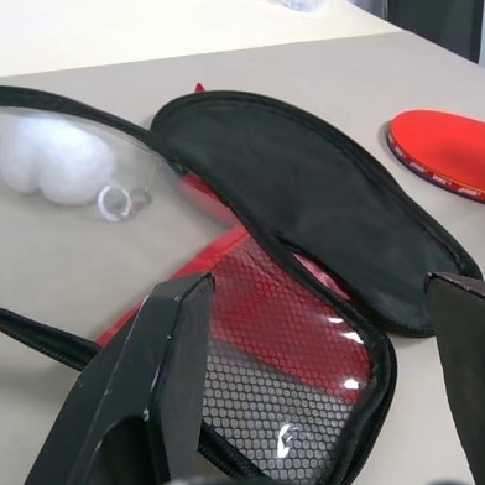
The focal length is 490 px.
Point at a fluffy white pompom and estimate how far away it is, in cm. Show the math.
Location: (52, 157)
Opposite edges: (45, 195), (67, 122)
Apparent size = sqrt((67 - 45)**2 + (195 - 122)**2) = 76 px
Actual size ~ 4.6 cm
Distance from the camera = focal length * actual size / apparent size = 490 * 4.6 / 76 = 29.7 cm
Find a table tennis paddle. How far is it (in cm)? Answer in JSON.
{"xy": [478, 161], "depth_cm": 44.6}
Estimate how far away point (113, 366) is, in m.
0.066
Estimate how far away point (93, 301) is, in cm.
23.8
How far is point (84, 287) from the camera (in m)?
0.244
